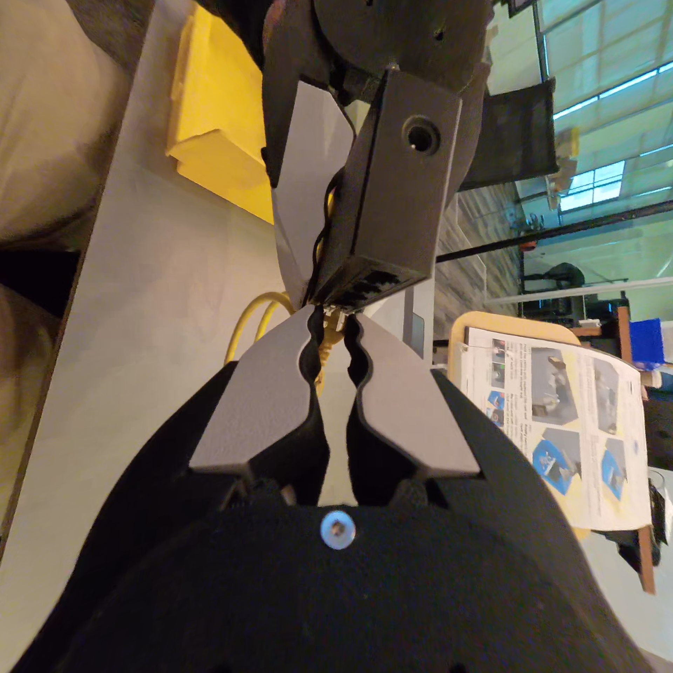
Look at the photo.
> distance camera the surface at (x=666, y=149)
Looks like 438.0 centimetres.
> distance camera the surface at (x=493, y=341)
Looks like 48.0 centimetres.
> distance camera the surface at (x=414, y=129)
Looks like 7.9 centimetres.
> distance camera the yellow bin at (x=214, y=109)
Looks like 33.7 centimetres.
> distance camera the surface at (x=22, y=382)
Looks like 23.8 centimetres.
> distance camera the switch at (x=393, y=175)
Looks like 7.7 centimetres.
